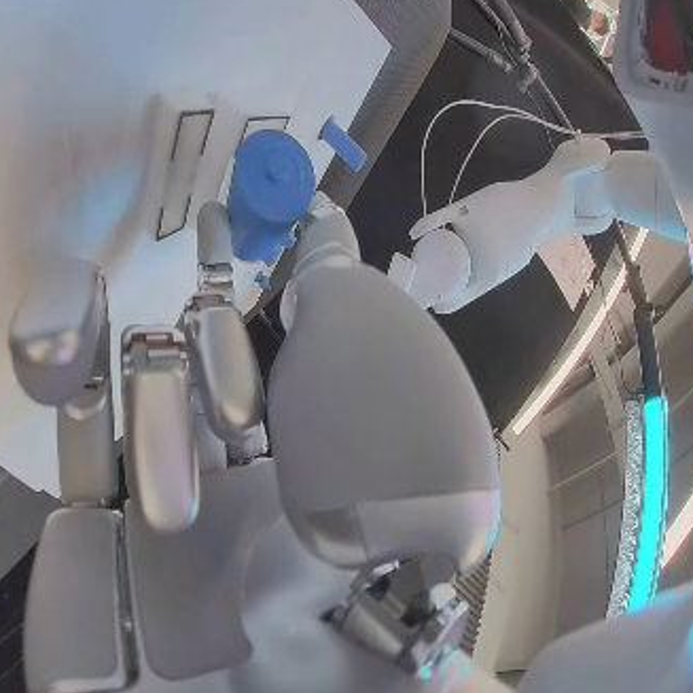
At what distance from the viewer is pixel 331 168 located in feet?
1.203

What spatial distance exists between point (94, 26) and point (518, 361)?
1340 mm

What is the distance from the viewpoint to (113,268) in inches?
4.10

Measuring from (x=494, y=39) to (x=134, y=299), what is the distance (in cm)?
85.0

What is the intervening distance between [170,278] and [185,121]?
106 millimetres

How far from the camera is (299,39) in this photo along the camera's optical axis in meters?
0.121

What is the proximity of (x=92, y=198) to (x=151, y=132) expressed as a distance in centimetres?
3.2

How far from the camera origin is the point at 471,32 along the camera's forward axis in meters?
0.506

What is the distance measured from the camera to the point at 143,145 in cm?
7.9

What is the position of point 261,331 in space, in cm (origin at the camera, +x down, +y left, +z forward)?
(-4.3, 33.0, 108.6)

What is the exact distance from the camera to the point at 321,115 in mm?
212

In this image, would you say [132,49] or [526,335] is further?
[526,335]

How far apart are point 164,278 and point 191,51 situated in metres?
0.119

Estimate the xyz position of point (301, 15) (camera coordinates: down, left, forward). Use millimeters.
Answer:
(-139, 14, 108)

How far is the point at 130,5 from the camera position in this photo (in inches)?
1.55

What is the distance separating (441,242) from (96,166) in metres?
0.354

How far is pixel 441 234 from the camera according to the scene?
347 millimetres

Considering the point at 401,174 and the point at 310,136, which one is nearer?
the point at 310,136

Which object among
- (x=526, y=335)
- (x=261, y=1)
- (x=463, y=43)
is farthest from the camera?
(x=526, y=335)

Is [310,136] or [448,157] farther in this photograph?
[448,157]

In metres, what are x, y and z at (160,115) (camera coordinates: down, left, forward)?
(-0.069, 0.066, 0.075)

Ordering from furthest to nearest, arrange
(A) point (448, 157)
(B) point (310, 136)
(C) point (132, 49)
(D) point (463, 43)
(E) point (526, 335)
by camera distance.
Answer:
1. (E) point (526, 335)
2. (A) point (448, 157)
3. (D) point (463, 43)
4. (B) point (310, 136)
5. (C) point (132, 49)

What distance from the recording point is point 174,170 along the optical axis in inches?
3.63
